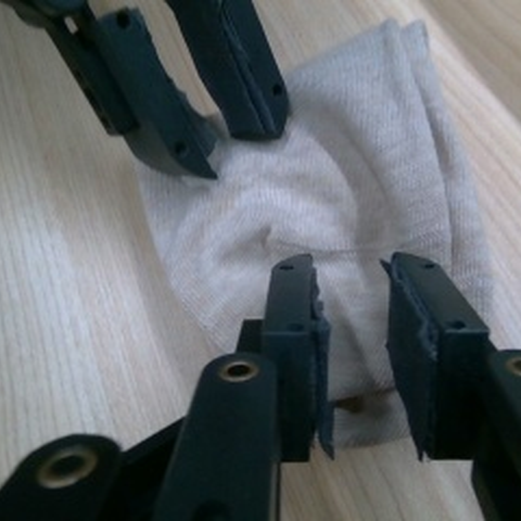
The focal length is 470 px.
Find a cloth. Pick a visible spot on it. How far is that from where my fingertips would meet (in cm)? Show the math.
Where the fingertips would meet: pixel (349, 287), depth ≈ 11.2 cm
Cloth: pixel (348, 192), depth ≈ 10.8 cm
Forward = object depth - fingertip depth = 10.8 - 11.2 = -0.4 cm
Right of the fingertips ≈ -0.1 cm
Down from the fingertips ≈ -2.2 cm
Distance = √(forward² + right² + down²) = √((-0.4)² + (-0.1)² + (-2.2)²) = 2.2 cm
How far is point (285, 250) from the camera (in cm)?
10.5
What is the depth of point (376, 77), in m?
0.105
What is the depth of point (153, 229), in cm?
11.0
